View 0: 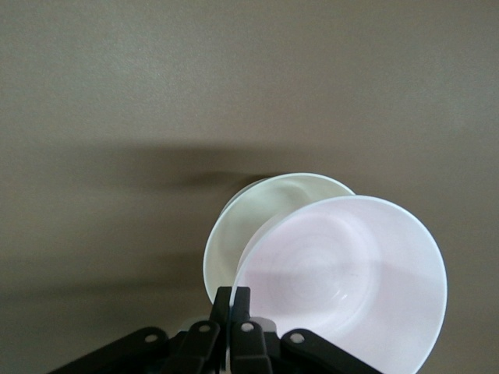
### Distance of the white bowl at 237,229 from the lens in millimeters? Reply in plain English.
The camera is separated from the white bowl at 237,229 by 226 millimetres.

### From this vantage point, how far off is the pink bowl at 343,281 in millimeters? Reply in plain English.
From the viewpoint of this photo, the pink bowl at 343,281 is 195 millimetres away.

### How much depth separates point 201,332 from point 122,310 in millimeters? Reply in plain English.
Point 122,310 sits deeper in the scene than point 201,332, by 117 millimetres.

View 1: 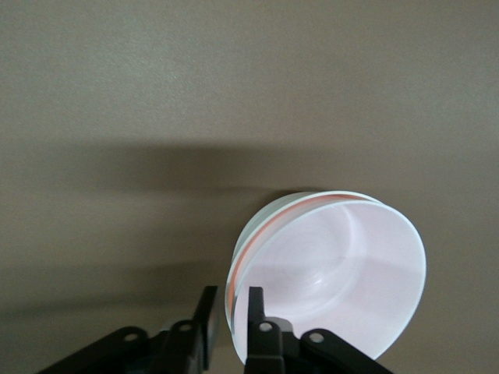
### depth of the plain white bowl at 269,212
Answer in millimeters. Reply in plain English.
The camera sees the plain white bowl at 269,212 at a depth of 180 millimetres.

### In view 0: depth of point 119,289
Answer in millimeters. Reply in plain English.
Along the camera's viewing axis, point 119,289 is 227 millimetres out.

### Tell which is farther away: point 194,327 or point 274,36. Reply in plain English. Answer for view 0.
Seen from the camera, of point 194,327 and point 274,36 the further one is point 274,36.

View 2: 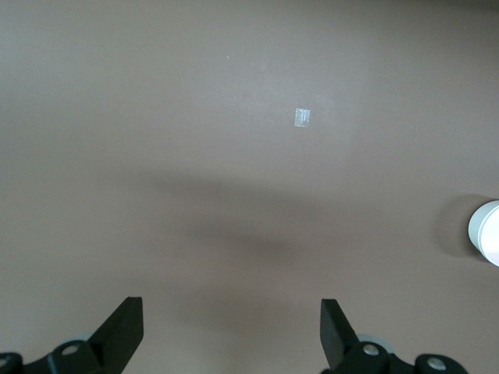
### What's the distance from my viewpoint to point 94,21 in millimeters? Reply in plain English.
The depth of point 94,21 is 508 millimetres.

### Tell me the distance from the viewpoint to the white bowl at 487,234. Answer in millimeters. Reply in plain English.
The camera sees the white bowl at 487,234 at a depth of 517 millimetres.

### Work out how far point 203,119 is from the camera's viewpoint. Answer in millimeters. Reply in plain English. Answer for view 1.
From where the picture was taken, point 203,119 is about 184 millimetres away.

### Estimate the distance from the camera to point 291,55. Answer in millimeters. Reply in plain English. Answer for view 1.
The picture puts point 291,55 at a depth of 187 millimetres.

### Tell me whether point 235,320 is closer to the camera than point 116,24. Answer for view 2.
No

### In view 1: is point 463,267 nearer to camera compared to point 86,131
No

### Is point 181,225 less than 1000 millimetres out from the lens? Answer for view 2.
Yes

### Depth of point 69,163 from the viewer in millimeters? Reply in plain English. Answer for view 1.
From where the picture was taken, point 69,163 is about 174 millimetres away.

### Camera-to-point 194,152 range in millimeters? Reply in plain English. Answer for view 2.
The camera is separated from point 194,152 by 543 millimetres.

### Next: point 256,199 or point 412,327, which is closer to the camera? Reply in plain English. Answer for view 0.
Comparing point 256,199 with point 412,327, the nearer to the camera is point 412,327.

